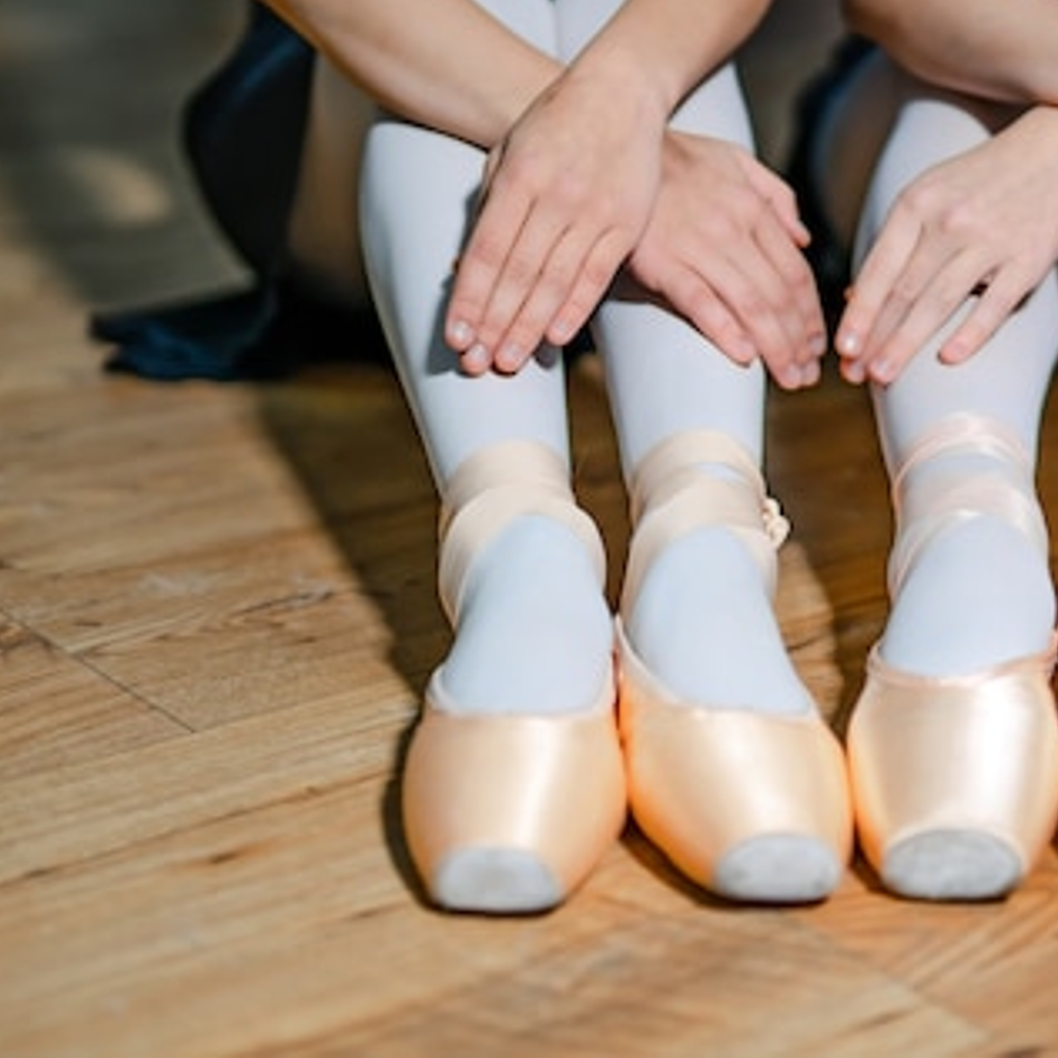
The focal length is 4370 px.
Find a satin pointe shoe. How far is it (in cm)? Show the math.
Position in the image: (959, 728)
Opposite edges: (952, 898), (969, 416)
Apparent size = √((969 - 952)² + (898 - 416)²) = 482 px
Real size ≈ 17.0 cm
Distance from the camera = focal length × real size / apparent size = 4370 × 17.0 / 482 = 154.1 cm
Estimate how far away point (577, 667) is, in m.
1.56
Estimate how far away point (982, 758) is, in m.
1.53
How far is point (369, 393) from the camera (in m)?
2.12
